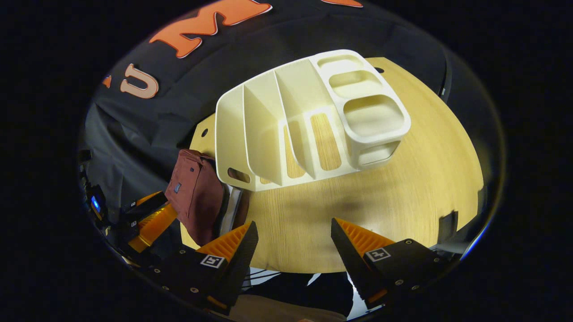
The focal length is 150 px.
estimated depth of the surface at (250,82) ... 27.0 cm.
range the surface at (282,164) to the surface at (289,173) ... 3.6 cm.
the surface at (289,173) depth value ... 34.8 cm.
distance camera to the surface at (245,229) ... 12.8 cm.
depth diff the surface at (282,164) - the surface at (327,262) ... 13.7 cm.
